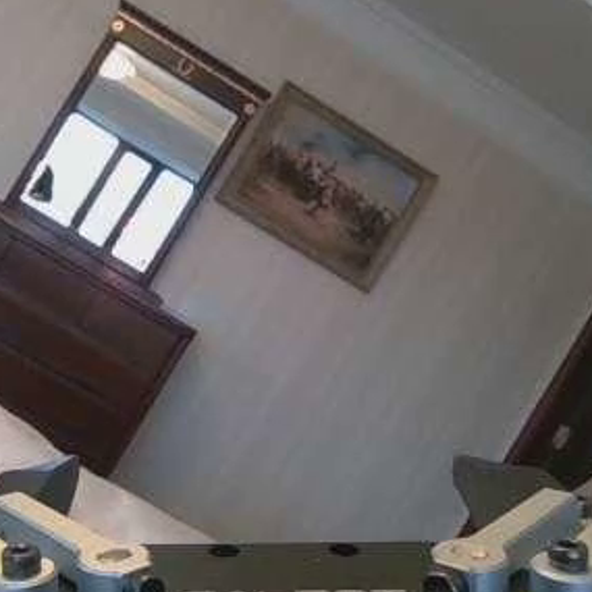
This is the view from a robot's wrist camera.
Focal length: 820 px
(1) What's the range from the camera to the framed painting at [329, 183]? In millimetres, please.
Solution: 3543 mm.
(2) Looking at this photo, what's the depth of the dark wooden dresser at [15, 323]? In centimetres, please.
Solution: 299.0 cm.
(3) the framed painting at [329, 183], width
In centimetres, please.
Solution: 82.5 cm.
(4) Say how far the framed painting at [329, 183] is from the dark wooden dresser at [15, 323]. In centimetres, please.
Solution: 145.2 cm.
